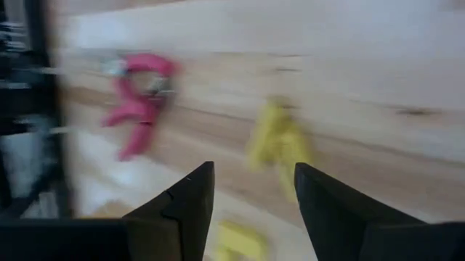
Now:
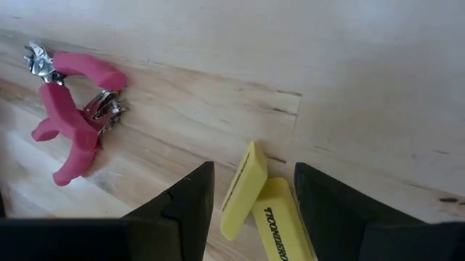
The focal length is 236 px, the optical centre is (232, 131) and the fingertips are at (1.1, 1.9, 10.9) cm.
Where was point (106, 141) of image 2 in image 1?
[159, 120]
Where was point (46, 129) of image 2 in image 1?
[113, 116]
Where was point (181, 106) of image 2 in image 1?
[217, 81]
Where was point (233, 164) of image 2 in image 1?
[257, 119]
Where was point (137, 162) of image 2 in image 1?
[184, 132]
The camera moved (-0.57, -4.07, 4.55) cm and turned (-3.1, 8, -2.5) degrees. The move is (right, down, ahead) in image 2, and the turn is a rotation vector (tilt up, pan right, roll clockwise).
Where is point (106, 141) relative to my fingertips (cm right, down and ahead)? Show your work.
In image 1: (159, 120)
Lens distortion: small
Without the rotation = (159, 120) rotated by (3.1, -8, 2.5) degrees = (121, 102)
Disparity in y = 102 - 141 = -39 px
Pixels from centre = 102 - 131 = -29 px
Depth = (focal length × move down - pixels from centre × move ahead) / disparity = (236 × (-4.07) - (-29) × 4.55) / (-39) = (-960.52 - (-131.95)) / (-39) = -828.57 / (-39) = 21.2 cm
Right of the camera ≈ -11.4 cm
Down from the camera ≈ 1.0 cm
From the fingertips = (right, down, depth) - fingertips = (-11.4, 1.0, 21.2) - (1.1, 1.9, 10.9) = (-12.5, -0.9, 10.3) cm
Is that point where the fingertips would close? no
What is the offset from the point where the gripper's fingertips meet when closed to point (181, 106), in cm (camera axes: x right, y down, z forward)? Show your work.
In image 1: (217, 81)
Lens distortion: small
Without the rotation = (217, 81) rotated by (3.1, -8, 2.5) degrees = (186, 65)
Disparity in y = 65 - 106 = -41 px
Pixels from centre = 65 - 131 = -66 px
Depth = (focal length × move down - pixels from centre × move ahead) / disparity = (236 × (-4.07) - (-66) × 4.55) / (-41) = (-960.52 - (-300.3)) / (-41) = -660.22 / (-41) = 16.1 cm
Right of the camera = (x - centre x) × depth / focal length = (181 - 232) × 16.1 / 236 = -3.5 cm
Down from the camera = (y - centre y) × depth / focal length = (106 - 131) × 16.1 / 236 = -1.7 cm
From the fingertips = (right, down, depth) - fingertips = (-3.5, -1.7, 16.1) - (1.1, 1.9, 10.9) = (-4.6, -3.6, 5.2) cm
Is that point where the fingertips would close? no
